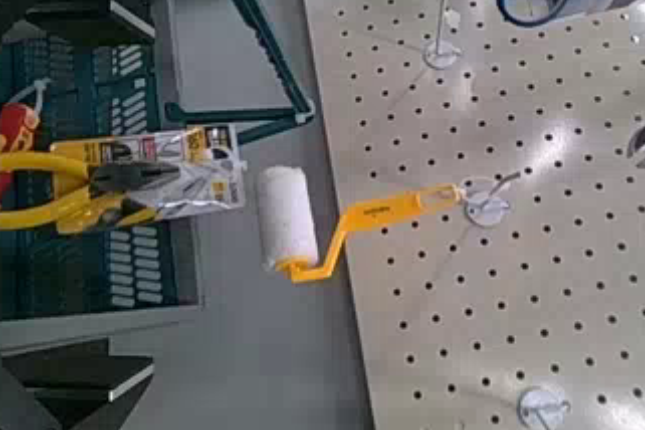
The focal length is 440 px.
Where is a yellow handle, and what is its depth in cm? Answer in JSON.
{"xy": [370, 213], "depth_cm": 34.5}
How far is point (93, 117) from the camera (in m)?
0.372
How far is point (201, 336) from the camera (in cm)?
43.1
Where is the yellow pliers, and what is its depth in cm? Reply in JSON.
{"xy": [99, 207], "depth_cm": 31.7}
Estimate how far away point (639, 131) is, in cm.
32.3
